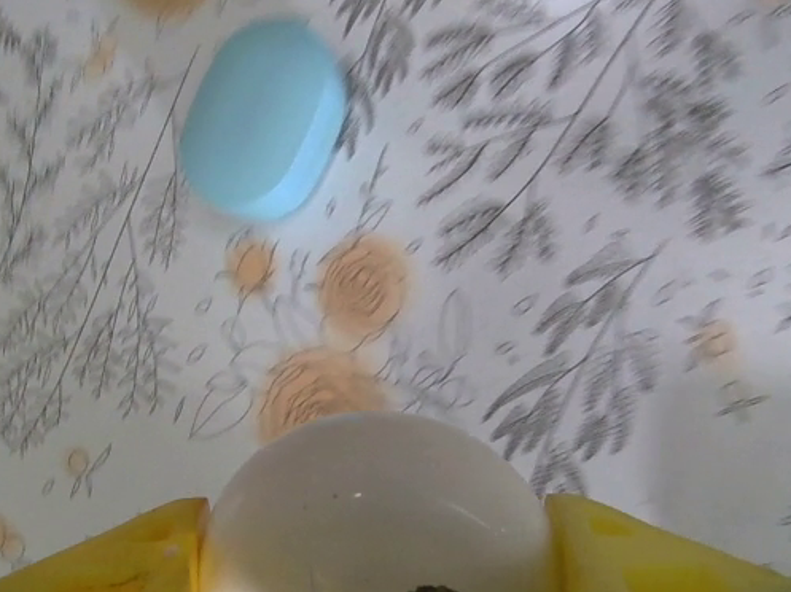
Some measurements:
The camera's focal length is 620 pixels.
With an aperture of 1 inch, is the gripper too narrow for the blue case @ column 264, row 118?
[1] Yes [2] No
1

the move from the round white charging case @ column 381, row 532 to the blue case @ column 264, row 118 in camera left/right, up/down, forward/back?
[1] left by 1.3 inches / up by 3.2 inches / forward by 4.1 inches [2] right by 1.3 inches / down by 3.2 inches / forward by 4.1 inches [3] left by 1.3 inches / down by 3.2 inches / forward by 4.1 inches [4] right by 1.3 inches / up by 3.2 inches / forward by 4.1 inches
1

